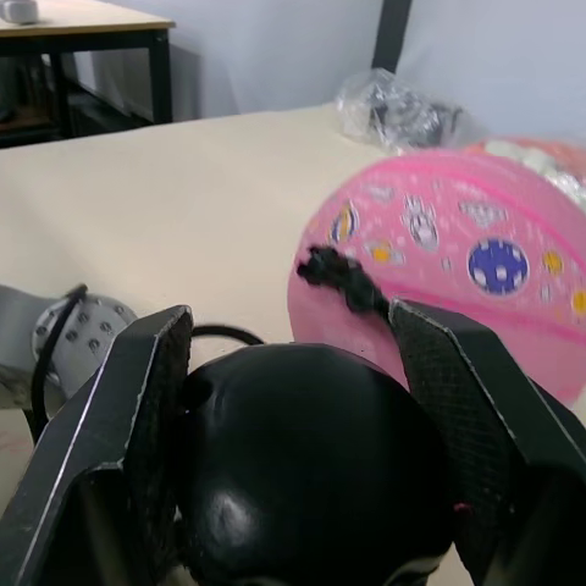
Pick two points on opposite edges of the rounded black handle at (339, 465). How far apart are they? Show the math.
Actual span ~ 4.2 cm
Endpoints: (176, 465), (446, 465)
Span in the image = 446 - 176 = 270 px
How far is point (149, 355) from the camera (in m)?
0.072
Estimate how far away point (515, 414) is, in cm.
6.0
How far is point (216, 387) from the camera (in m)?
0.078
